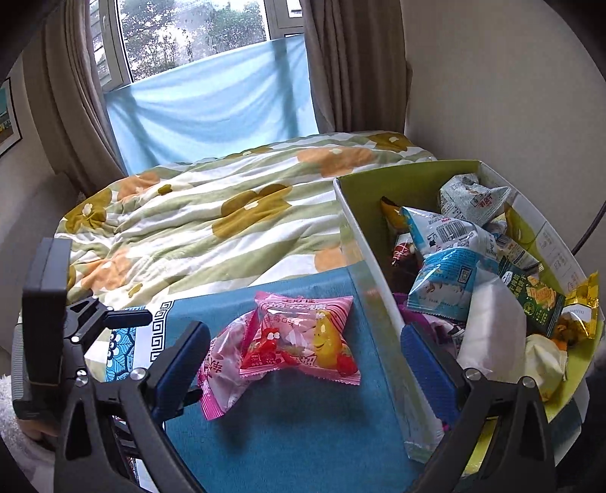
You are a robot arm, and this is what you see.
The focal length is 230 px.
How far does the camera sit from the flowered quilt seen at (212,212)?
=> The flowered quilt seen at (212,212) sits 73.5 cm from the camera.
Estimate how far from the lens point (205,178) is.
=> Point (205,178) appears at a camera distance of 86.8 cm.
Depth to point (446,311), please.
=> The z-distance from the camera to point (446,311) is 15.2 cm.
how far away is point (458,118) from the camera in this shot
=> Point (458,118) sits 71.6 cm from the camera.
